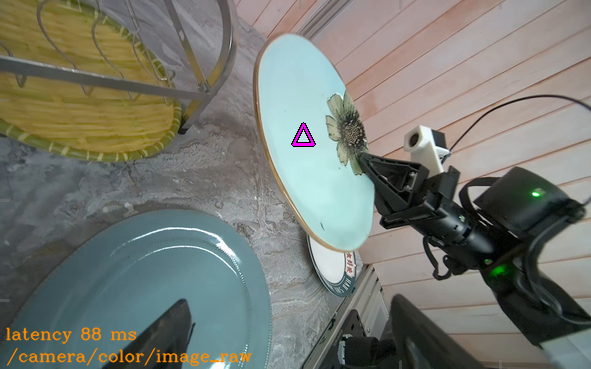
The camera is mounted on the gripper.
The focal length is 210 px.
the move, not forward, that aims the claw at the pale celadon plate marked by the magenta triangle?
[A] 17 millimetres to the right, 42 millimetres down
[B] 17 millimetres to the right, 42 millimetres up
B
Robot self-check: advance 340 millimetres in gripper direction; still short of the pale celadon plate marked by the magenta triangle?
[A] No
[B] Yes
A
